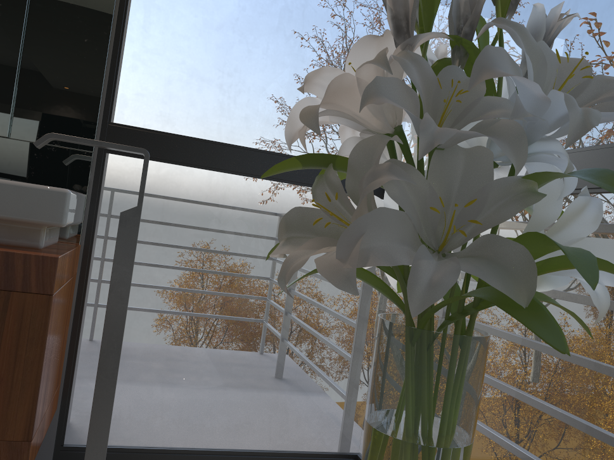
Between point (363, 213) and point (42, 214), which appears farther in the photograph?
point (42, 214)

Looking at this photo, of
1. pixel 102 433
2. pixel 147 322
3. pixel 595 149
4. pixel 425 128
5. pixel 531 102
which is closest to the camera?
pixel 425 128

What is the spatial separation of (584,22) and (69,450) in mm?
8928

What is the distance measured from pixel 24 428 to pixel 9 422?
0.11ft

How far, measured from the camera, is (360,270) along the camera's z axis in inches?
29.0

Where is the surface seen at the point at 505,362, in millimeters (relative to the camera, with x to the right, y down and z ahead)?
(17805, 11913, 50520)

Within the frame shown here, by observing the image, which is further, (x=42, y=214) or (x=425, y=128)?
(x=42, y=214)

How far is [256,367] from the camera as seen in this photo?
24.8 feet

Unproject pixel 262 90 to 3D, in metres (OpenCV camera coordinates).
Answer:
(-0.35, -1.08, 4.37)

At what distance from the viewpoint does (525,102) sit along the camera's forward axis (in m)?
0.59

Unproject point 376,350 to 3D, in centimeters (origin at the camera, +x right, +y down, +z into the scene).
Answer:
(9, 15, 70)

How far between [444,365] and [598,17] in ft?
10.5

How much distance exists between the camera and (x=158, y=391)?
21.9ft

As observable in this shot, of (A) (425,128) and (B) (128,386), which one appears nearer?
(A) (425,128)

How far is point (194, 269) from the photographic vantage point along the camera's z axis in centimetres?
770

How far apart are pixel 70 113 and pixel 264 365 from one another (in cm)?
627

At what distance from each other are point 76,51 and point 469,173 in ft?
4.59

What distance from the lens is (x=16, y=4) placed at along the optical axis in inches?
61.8

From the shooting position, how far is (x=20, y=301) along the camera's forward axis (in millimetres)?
1189

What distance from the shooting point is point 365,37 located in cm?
68

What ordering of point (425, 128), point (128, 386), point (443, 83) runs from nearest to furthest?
point (425, 128)
point (443, 83)
point (128, 386)

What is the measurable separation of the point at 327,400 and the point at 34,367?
6.40m

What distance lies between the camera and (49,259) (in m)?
1.20
